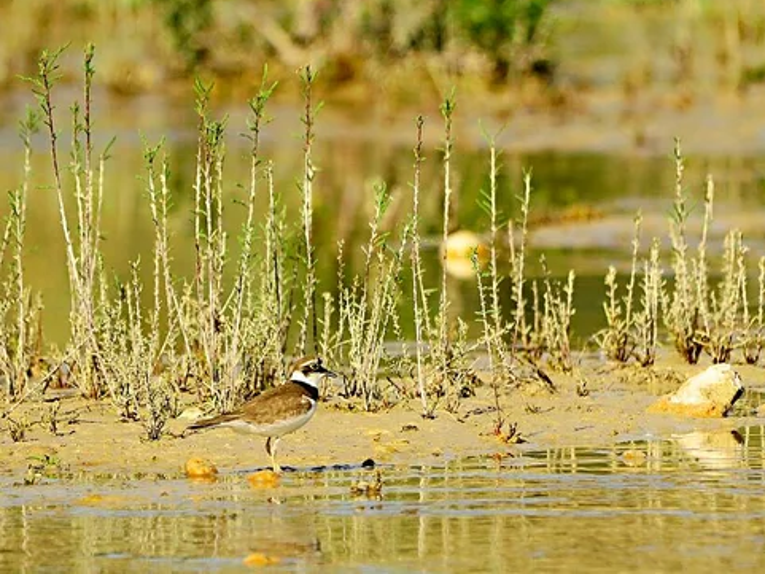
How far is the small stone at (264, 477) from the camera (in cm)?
1064.8
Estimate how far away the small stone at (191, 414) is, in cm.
1218.8
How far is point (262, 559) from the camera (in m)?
8.906
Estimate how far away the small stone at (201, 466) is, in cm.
1082.0
